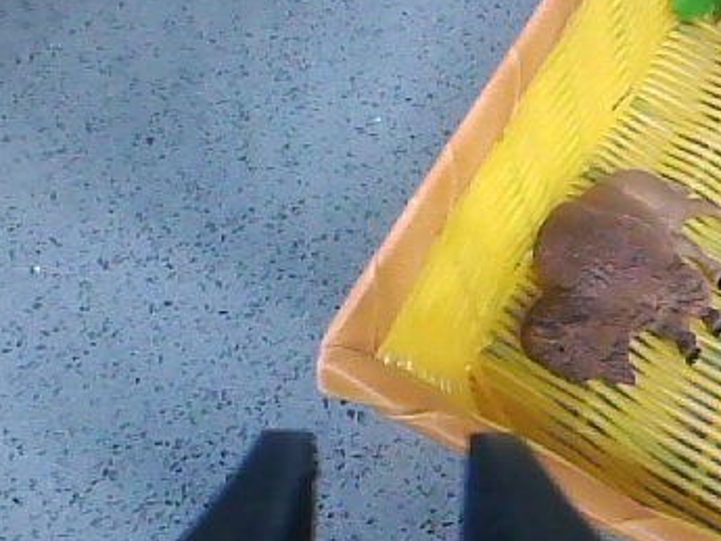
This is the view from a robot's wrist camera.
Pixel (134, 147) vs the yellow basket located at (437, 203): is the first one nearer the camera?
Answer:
Nope
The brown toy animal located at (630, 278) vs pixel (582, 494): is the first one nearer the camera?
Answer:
Nope
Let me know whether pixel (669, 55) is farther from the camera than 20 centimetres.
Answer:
Yep
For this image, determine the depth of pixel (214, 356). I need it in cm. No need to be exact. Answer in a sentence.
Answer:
Seen from the camera, pixel (214, 356) lies at a depth of 34 centimetres.
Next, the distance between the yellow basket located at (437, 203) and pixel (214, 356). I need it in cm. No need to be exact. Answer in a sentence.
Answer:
Measured in 3D, the distance from the yellow basket located at (437, 203) to pixel (214, 356) is 10 centimetres.
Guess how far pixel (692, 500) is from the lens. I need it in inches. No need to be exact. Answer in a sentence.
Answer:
Seen from the camera, pixel (692, 500) lies at a depth of 12 inches.
